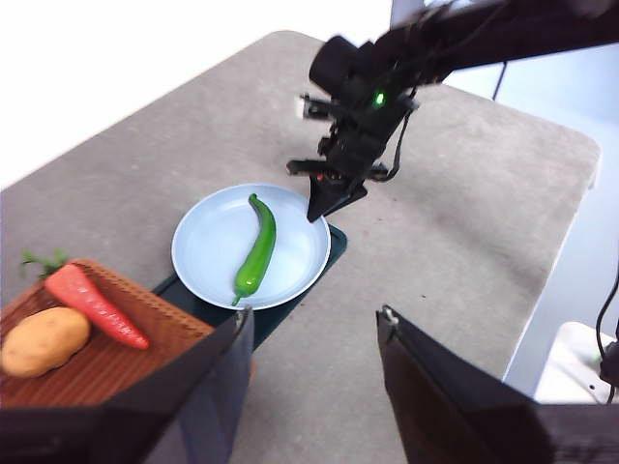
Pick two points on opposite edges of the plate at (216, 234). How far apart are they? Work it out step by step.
Real span ≈ 21.3 cm
Opposite edges: (172, 246), (329, 246)
Span in pixels = 329 - 172 = 157 px
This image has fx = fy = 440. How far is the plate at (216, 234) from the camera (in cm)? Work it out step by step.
Distance from the camera = focal length × real span / span in pixels = 440 × 21.3 / 157 = 59.7 cm
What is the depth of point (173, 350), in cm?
52.1
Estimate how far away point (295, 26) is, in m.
1.128
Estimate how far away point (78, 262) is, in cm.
54.0
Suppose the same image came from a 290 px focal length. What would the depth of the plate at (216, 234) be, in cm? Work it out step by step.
Distance from the camera = focal length × real span / span in pixels = 290 × 21.3 / 157 = 39.3 cm
